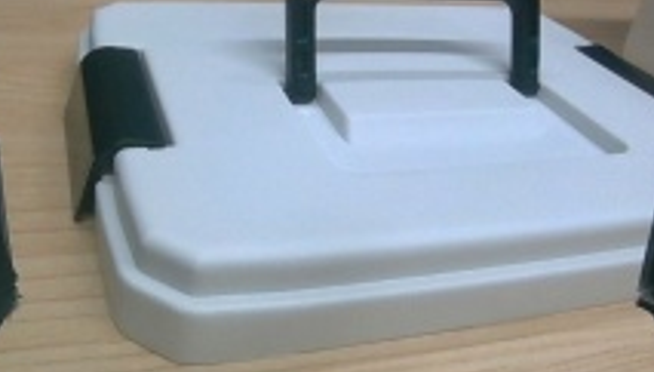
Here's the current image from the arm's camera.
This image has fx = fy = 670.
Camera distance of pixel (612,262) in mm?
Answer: 201 millimeters
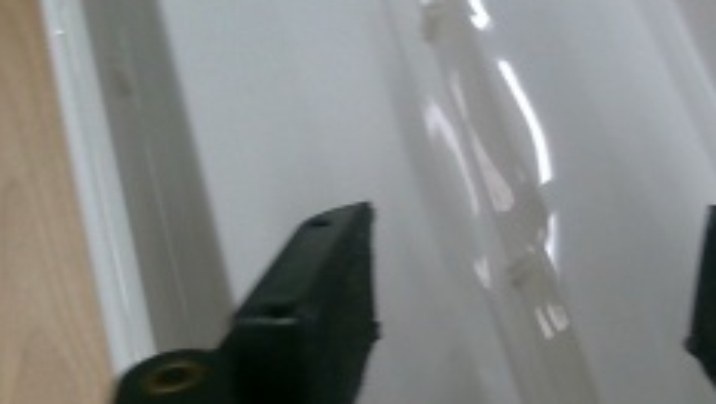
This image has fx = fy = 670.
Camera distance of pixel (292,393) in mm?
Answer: 74 millimeters
